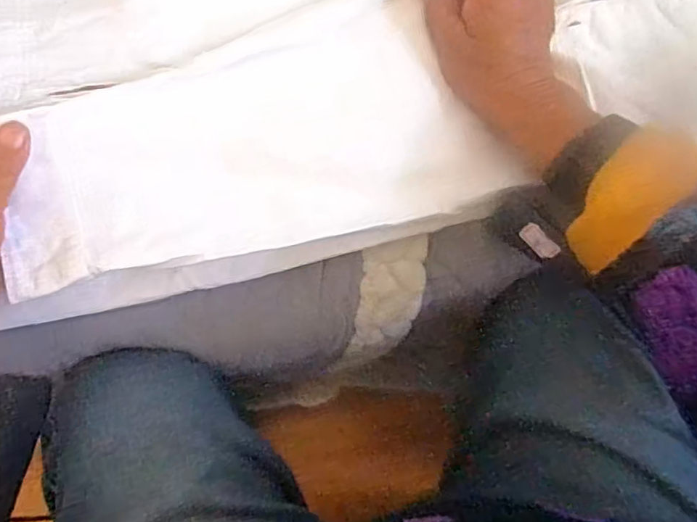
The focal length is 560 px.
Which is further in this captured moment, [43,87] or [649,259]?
[43,87]

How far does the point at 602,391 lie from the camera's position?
1.192 feet

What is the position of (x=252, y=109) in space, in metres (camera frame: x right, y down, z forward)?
(-0.063, -0.100, 0.350)

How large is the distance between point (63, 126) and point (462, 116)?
0.249m

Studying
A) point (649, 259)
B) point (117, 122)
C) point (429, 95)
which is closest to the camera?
point (649, 259)

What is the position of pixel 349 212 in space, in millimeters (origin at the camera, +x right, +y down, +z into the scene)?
(0, -33, 355)

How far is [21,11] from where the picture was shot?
0.347 m

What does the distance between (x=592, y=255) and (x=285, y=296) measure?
184 mm

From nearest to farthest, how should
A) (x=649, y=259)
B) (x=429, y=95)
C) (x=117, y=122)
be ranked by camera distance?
(x=649, y=259) < (x=117, y=122) < (x=429, y=95)

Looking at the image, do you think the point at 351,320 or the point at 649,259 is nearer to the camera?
the point at 649,259

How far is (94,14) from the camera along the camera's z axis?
0.351 m

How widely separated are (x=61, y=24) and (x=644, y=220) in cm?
37.2

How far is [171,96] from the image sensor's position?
336mm

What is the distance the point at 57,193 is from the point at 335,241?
17.1 centimetres

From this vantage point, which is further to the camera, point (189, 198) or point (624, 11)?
point (624, 11)

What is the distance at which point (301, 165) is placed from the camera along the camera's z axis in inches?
14.02

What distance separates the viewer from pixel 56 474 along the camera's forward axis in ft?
1.077

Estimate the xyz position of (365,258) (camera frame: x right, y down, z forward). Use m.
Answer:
(0.010, -0.004, 0.364)

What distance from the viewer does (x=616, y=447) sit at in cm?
35.7

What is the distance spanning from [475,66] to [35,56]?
0.290 metres

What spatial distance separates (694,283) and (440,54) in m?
0.197

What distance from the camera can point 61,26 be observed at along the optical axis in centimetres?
35.0

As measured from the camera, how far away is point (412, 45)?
36.6cm
